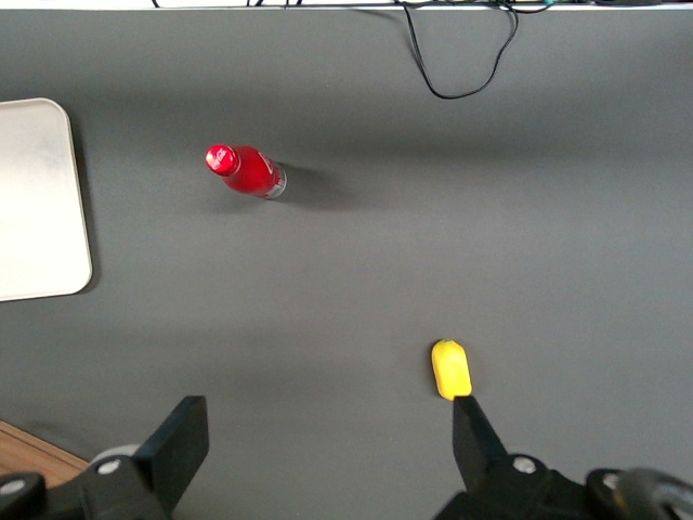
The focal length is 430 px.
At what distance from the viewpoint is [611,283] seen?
2.012 ft

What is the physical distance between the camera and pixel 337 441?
25.27 inches

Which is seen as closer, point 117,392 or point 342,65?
point 342,65

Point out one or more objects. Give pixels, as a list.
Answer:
- tray [38,195]

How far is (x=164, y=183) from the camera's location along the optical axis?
60.5 centimetres

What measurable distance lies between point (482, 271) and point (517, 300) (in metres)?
0.066

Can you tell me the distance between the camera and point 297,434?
642mm

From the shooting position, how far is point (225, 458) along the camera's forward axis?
651 millimetres

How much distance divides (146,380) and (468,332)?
0.476 meters

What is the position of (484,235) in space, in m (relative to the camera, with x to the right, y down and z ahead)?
(0.185, -0.030, 0.605)

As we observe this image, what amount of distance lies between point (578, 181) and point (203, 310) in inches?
22.05

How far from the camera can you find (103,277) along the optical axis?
0.618 m

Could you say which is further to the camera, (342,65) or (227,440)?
(227,440)

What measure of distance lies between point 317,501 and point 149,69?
2.183 feet

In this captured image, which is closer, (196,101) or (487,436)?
(487,436)

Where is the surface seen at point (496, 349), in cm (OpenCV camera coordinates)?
(20.7, 13.4, 62.2)

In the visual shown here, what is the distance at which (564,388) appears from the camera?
62.8 cm

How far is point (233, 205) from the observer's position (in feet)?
1.987
